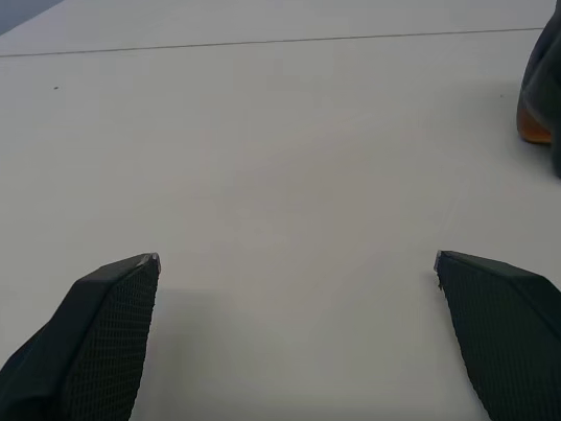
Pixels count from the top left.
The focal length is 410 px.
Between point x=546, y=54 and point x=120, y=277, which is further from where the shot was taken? point x=546, y=54
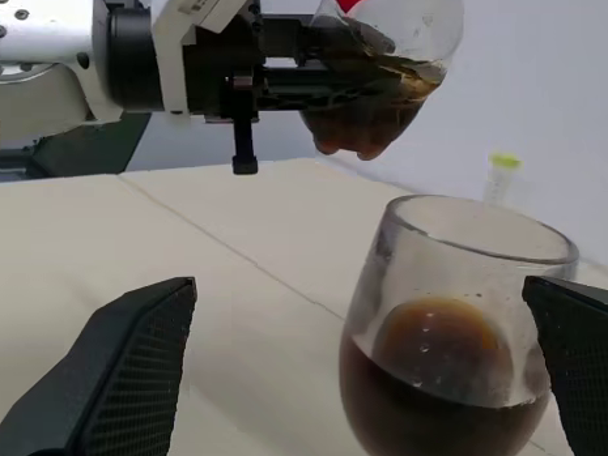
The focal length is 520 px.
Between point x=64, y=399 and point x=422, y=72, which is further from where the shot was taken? point x=422, y=72
